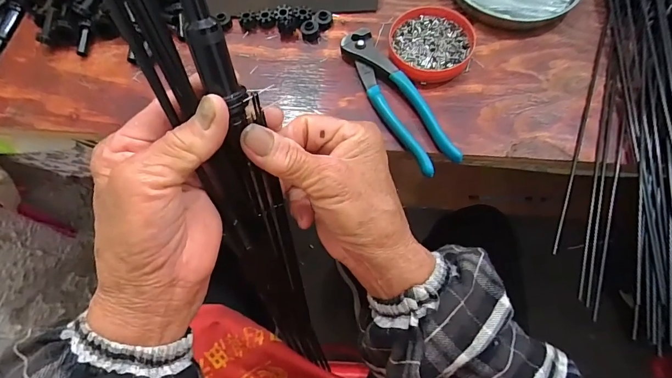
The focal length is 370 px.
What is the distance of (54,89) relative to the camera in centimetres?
38.1

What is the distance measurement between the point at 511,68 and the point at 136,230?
35.2 cm

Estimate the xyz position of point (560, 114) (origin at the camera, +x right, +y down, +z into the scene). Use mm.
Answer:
(204, -68, 342)

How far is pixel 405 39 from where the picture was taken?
14.70 inches

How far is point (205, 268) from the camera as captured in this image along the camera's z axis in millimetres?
214

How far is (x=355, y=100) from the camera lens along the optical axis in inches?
13.98

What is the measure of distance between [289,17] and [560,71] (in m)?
0.273

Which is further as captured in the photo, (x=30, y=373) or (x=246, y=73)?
(x=246, y=73)

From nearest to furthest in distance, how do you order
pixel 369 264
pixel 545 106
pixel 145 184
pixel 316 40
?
1. pixel 145 184
2. pixel 369 264
3. pixel 545 106
4. pixel 316 40

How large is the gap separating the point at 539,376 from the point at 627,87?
27.5 centimetres

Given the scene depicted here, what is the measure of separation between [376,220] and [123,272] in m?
0.135

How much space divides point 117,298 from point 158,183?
0.065m

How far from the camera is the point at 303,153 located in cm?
21.9

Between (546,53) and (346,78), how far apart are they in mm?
200

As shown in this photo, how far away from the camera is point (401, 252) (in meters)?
0.229

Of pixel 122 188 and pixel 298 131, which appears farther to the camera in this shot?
pixel 298 131

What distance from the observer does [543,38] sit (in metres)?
0.380

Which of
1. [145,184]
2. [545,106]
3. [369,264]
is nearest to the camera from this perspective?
[145,184]

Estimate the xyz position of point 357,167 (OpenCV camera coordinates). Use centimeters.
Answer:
(1.3, -1.3, 22.5)

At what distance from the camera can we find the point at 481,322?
22.0 cm

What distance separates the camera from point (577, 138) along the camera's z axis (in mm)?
329

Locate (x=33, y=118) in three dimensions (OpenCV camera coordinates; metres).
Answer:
(-0.293, -0.068, 0.364)
